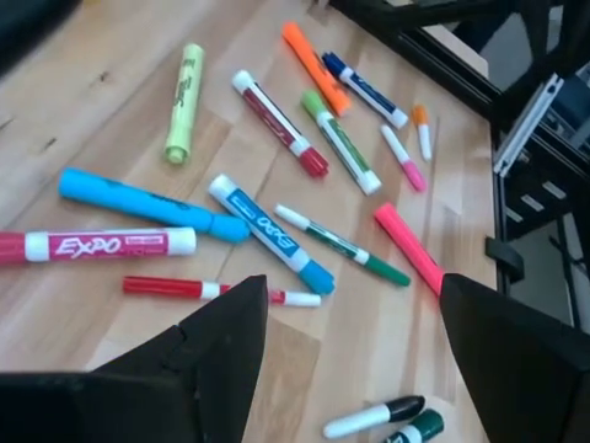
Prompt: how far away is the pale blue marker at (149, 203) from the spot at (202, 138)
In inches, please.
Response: 3.5 inches

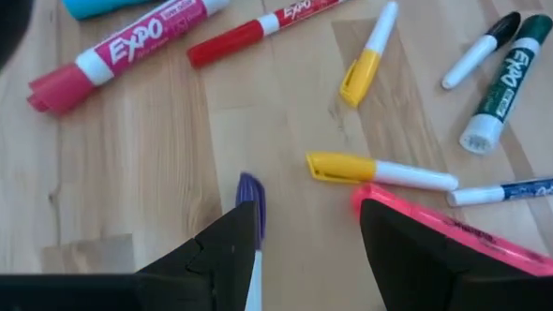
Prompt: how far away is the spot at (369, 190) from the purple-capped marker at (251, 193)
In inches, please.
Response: 2.3 inches

